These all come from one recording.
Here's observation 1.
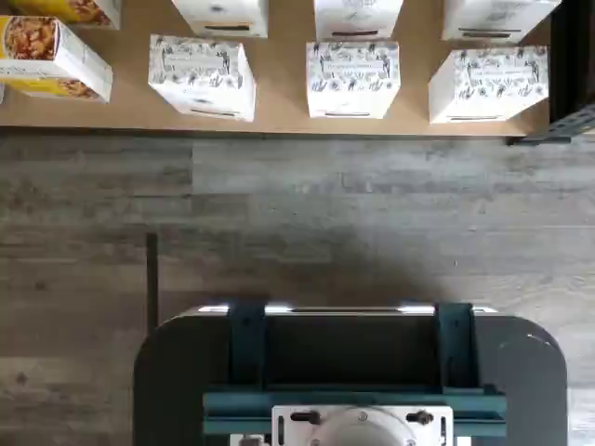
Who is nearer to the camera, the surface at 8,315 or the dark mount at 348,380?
The dark mount at 348,380.

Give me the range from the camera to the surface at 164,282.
1.00 m.

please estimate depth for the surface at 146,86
0.93 m.

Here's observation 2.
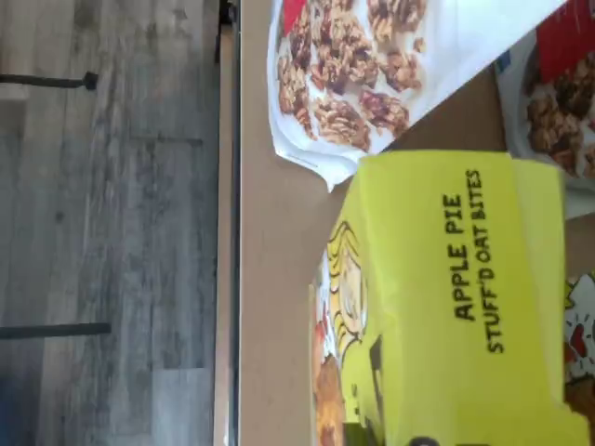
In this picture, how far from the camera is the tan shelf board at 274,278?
0.27 m.

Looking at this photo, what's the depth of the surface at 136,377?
0.92 m.

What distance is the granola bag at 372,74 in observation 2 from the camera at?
0.21 m.

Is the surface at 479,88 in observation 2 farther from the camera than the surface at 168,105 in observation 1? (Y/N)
N.

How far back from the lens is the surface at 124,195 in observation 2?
1.01 m.

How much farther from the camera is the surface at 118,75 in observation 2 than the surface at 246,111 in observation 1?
0.22 m.

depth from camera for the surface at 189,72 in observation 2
1.11 m.

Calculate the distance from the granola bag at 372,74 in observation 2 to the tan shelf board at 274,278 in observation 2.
0.11 m.

